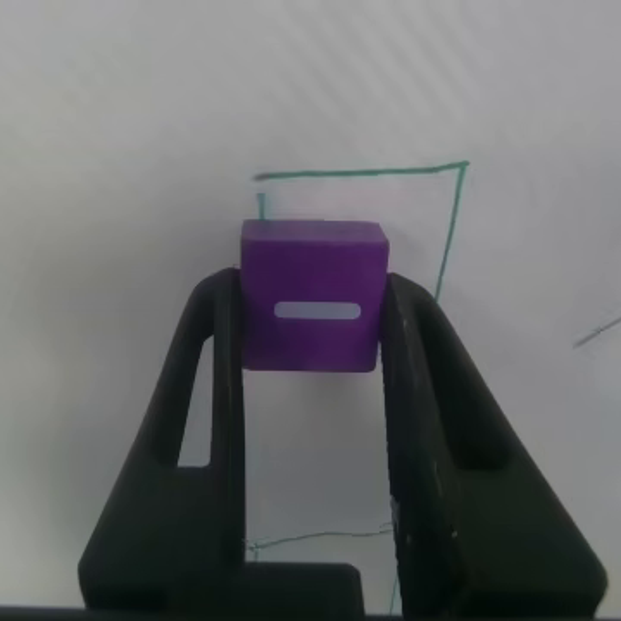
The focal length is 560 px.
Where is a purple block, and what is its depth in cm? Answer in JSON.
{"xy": [313, 259], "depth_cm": 11.5}
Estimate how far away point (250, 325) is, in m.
0.121
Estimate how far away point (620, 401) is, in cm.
15.3
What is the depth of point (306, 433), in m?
0.155
